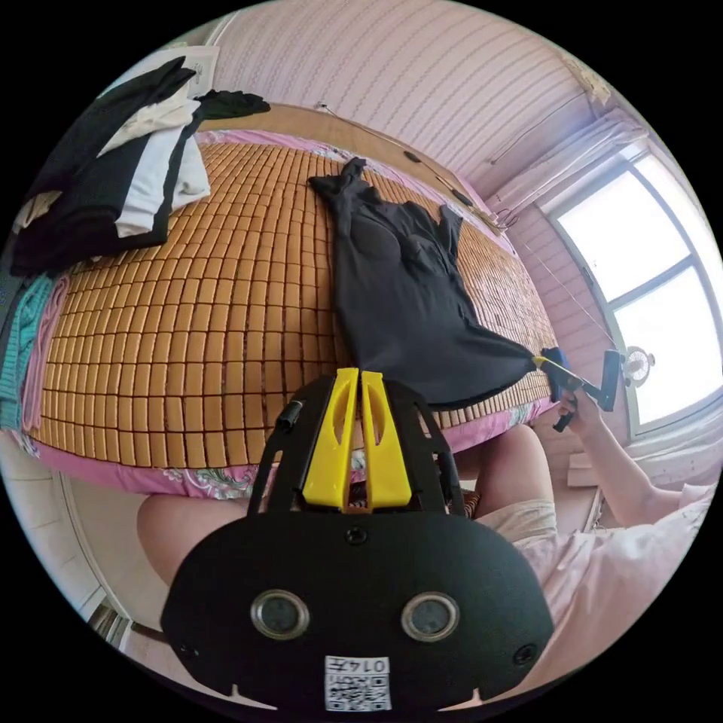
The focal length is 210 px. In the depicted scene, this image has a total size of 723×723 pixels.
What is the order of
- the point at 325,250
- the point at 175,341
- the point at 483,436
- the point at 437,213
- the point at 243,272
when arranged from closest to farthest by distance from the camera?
the point at 175,341, the point at 243,272, the point at 325,250, the point at 483,436, the point at 437,213

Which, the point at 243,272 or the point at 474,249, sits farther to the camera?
the point at 474,249

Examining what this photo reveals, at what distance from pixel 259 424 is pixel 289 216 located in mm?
380

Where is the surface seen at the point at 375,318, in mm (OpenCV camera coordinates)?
(19, -82, 333)

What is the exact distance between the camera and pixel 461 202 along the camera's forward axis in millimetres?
906

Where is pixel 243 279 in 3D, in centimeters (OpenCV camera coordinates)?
(-17.8, -13.5, 26.9)

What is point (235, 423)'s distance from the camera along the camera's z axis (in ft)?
0.728

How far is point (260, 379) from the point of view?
0.250 metres

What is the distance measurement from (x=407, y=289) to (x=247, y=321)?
0.924 ft

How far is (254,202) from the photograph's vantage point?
31.1 cm

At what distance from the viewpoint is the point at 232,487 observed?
21.5 cm

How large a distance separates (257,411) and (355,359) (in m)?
0.148

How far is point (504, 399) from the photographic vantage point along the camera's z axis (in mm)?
478

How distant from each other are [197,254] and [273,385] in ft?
0.812

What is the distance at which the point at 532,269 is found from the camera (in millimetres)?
1381

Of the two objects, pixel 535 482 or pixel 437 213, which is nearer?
pixel 535 482

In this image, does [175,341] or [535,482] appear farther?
[535,482]

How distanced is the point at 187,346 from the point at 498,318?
76.6cm

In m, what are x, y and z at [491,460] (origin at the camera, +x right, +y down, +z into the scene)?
(0.324, 0.229, 0.450)

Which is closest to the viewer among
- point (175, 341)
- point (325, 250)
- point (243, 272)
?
point (175, 341)

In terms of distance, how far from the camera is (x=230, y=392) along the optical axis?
0.750 feet

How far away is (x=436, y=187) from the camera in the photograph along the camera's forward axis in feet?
2.678
